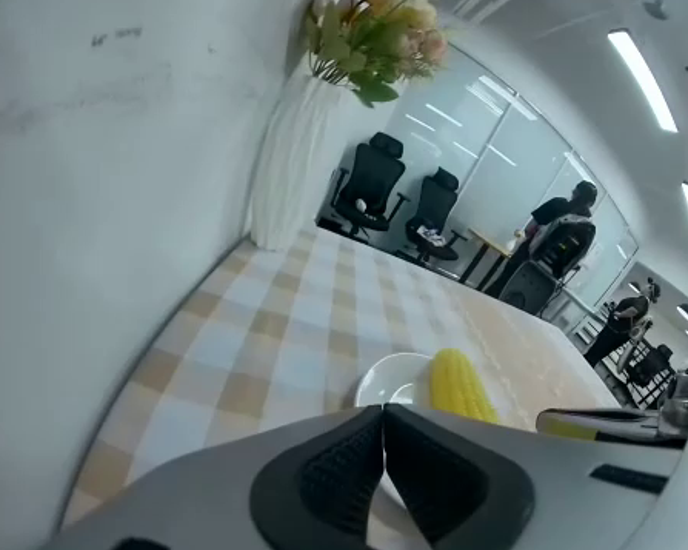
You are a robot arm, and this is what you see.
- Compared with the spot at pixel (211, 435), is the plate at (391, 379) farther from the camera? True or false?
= True.
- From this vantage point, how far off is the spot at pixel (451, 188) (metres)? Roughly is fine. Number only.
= 2.28
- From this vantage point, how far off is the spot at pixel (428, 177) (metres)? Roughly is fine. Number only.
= 2.23
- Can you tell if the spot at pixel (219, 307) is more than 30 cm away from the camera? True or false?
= False.
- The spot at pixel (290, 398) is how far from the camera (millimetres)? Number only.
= 153
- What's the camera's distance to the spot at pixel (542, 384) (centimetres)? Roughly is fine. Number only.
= 27
